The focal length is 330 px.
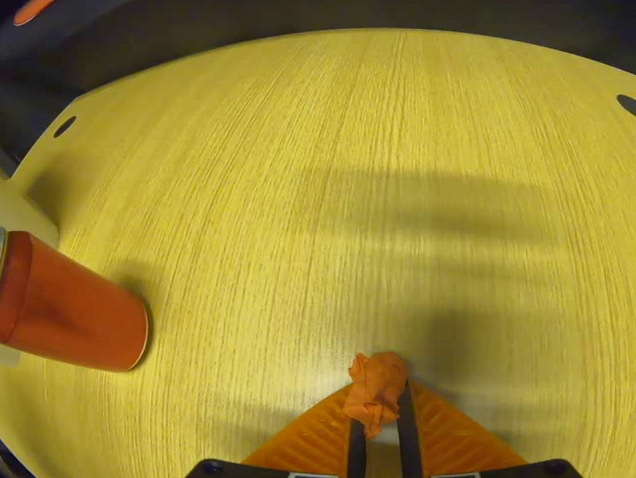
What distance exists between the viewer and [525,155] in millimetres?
206

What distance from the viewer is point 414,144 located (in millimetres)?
229

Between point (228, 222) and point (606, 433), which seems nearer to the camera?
point (606, 433)

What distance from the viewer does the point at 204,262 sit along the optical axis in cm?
21.3

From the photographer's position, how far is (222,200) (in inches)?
9.40

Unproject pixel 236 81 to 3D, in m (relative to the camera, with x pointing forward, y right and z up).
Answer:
(0.340, -0.110, 0.218)

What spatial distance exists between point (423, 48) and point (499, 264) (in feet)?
1.056

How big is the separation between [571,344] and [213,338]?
0.221m

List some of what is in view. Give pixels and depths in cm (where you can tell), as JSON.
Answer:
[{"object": "bare table", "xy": [401, 193], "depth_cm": 20.9}, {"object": "paper", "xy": [376, 395]}, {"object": "can", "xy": [61, 302]}]

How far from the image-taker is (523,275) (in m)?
0.162

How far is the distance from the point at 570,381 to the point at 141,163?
1.379 ft

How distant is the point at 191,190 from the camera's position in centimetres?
25.3

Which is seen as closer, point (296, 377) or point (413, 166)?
point (296, 377)

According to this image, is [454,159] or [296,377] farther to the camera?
[454,159]

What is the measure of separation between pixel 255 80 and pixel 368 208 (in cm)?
25.3

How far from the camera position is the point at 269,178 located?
24.0 cm

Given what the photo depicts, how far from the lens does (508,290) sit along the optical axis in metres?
0.160

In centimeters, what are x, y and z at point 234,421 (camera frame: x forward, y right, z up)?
(15.5, -5.6, -11.8)
